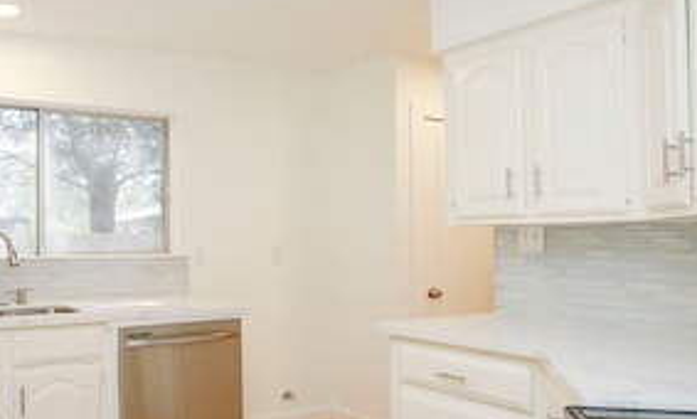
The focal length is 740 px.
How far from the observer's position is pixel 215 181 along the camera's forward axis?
4.42 metres

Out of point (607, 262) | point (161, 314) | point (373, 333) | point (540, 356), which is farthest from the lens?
point (373, 333)

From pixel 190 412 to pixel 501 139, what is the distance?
6.20 ft

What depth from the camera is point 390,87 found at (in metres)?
4.40

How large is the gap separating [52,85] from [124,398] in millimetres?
1729

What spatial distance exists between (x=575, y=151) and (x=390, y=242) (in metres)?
1.80

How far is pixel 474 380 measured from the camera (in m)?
2.46

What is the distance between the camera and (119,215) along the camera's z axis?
13.6ft

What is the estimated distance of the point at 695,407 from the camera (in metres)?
1.63

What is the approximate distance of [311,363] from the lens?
481 cm

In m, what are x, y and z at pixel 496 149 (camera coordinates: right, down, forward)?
(0.55, -0.23, 2.95)

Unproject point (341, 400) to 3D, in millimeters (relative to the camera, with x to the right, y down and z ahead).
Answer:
(-66, 1216, 4694)

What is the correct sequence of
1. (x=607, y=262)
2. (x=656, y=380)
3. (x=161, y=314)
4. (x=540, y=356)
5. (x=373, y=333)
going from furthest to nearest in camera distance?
1. (x=373, y=333)
2. (x=161, y=314)
3. (x=607, y=262)
4. (x=540, y=356)
5. (x=656, y=380)

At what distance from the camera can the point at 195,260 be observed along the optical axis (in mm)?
4308

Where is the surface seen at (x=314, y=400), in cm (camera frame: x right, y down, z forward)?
(-24, 124, 476)

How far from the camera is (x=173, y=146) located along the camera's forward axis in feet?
14.0

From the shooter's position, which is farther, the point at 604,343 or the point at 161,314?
the point at 161,314

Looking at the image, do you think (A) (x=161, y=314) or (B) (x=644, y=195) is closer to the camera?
(B) (x=644, y=195)

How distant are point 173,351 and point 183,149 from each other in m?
1.36

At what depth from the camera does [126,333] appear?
3313 mm

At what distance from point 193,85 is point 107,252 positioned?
112cm

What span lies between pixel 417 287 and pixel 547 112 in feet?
5.93

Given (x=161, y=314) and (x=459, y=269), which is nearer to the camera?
(x=161, y=314)
